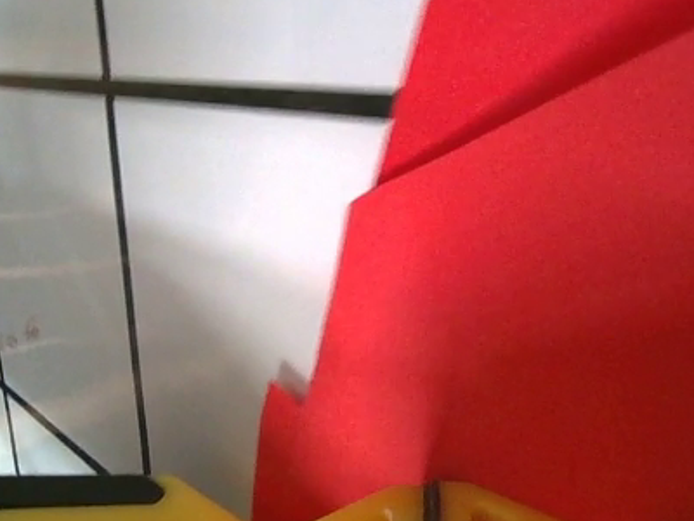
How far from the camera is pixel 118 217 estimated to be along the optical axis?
0.15 metres

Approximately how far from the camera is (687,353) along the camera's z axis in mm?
60

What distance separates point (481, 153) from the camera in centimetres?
7.3

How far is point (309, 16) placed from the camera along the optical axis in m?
0.10

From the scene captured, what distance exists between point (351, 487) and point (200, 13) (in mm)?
79

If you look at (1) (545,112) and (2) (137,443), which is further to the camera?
(2) (137,443)

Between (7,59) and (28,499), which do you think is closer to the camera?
(28,499)

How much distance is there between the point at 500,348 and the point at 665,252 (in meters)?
0.02

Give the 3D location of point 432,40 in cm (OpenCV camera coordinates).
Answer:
(1.0, -2.5, 7.7)

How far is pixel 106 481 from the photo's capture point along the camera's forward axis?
0.12 meters

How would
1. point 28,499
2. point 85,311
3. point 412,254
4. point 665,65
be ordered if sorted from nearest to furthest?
point 665,65 < point 412,254 < point 28,499 < point 85,311

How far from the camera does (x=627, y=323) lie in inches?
2.52

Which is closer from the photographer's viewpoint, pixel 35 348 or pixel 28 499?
pixel 28 499

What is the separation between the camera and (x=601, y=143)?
0.206 ft

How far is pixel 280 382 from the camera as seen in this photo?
11.9cm

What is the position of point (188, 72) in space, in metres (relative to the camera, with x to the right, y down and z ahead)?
(-0.027, -0.032, 0.121)

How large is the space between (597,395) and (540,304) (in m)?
0.01

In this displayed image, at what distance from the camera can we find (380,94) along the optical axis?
0.09m

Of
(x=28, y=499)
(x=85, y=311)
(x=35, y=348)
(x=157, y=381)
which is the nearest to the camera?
(x=28, y=499)

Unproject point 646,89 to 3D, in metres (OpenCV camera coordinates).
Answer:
(0.027, -0.015, 0.059)

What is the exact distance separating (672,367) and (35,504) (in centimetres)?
10.3

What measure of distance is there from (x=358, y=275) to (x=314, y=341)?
0.02 metres
